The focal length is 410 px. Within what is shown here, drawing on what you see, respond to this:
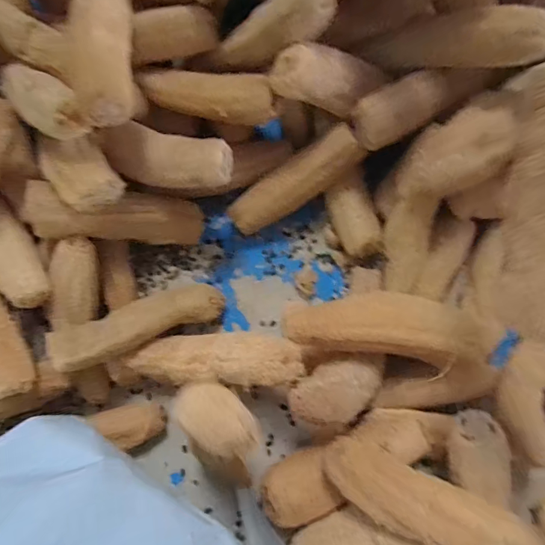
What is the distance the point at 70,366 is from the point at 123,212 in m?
0.211

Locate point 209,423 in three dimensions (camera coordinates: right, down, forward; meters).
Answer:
(-0.055, 0.131, 0.356)

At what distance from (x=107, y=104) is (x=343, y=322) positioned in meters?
0.368

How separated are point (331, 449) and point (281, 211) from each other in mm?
341

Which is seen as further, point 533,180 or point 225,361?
point 225,361

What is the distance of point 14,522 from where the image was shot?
364 mm

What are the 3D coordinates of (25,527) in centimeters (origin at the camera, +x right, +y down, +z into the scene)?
(-21.3, 22.1, 35.3)

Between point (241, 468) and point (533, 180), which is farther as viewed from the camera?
point (241, 468)

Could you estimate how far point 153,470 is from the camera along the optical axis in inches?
23.72

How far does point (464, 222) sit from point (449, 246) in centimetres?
4.1

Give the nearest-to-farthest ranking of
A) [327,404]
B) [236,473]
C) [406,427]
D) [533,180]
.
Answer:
[533,180] < [327,404] < [406,427] < [236,473]

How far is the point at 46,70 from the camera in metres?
0.542

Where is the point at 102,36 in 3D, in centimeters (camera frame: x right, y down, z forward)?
(-19.5, -27.1, 48.1)

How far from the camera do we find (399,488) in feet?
1.464

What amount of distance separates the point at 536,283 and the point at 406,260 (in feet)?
0.810

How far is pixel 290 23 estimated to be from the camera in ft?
1.621

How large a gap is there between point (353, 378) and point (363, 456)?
9.4cm

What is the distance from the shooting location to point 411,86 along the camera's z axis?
0.527 m

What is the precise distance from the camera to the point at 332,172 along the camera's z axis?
23.09 inches

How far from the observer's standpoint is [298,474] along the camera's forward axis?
511 millimetres

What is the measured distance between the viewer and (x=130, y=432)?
0.562 metres

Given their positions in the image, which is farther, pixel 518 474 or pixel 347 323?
pixel 518 474

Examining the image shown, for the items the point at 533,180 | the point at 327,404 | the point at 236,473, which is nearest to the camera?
the point at 533,180
